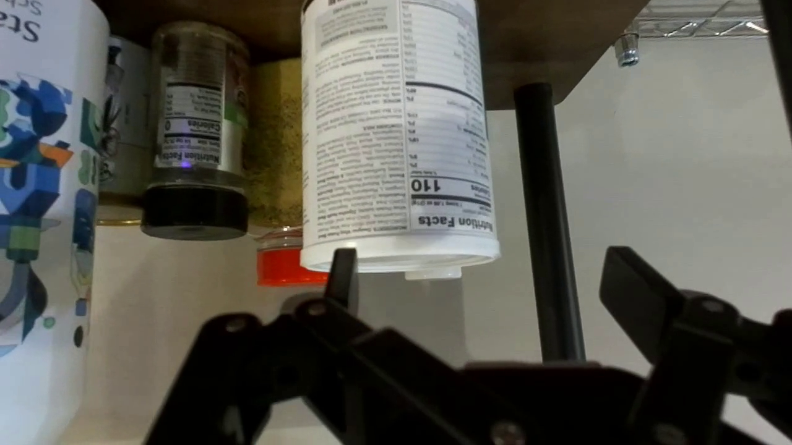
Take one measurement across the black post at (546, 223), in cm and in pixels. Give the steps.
Actual size ≈ 2.8 cm
Opposite edges: (527, 226), (567, 221)
Size in pixels = √((567 − 527)² + (226 − 221)²) = 40 px
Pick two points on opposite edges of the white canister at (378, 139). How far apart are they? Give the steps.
Actual size ≈ 9.3 cm
Opposite edges: (302, 139), (488, 139)
Size in pixels = 488 − 302 = 186 px
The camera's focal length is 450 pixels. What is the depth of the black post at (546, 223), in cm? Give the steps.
Distance from the camera = focal length × actual size ÷ size in pixels = 450 × 2.8 ÷ 40 = 31.5 cm
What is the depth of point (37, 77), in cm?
18.7
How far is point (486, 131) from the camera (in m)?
0.236
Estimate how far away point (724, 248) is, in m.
0.500
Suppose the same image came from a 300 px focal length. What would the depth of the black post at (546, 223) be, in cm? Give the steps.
Distance from the camera = focal length × actual size ÷ size in pixels = 300 × 2.8 ÷ 40 = 21.0 cm
